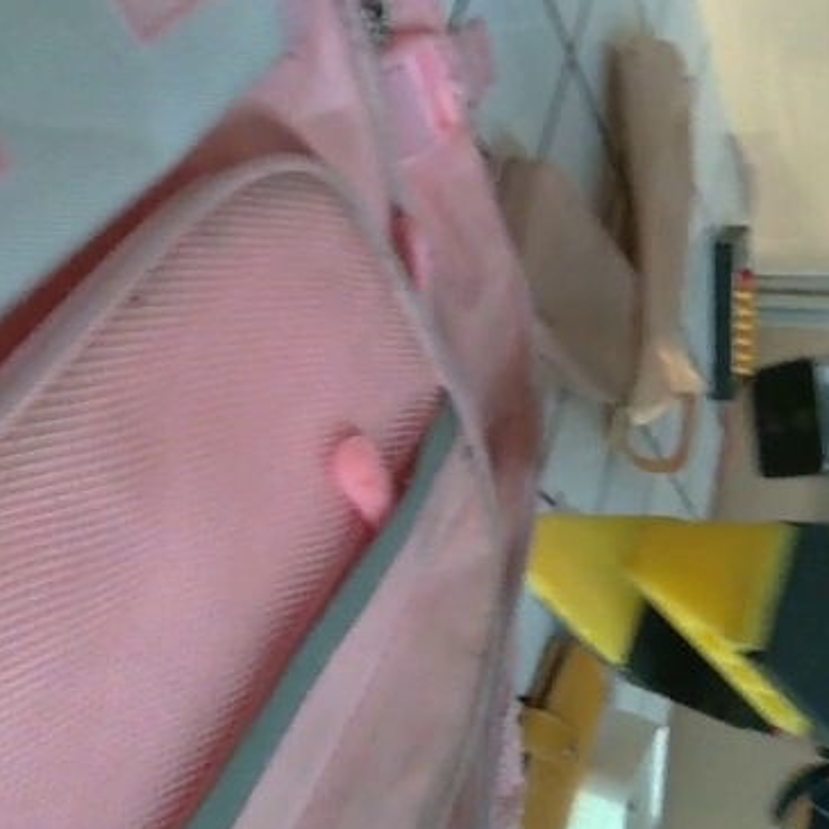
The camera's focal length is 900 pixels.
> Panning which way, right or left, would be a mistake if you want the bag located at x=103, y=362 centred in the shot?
right
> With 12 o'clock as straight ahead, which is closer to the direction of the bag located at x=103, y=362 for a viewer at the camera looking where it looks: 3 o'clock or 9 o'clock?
9 o'clock
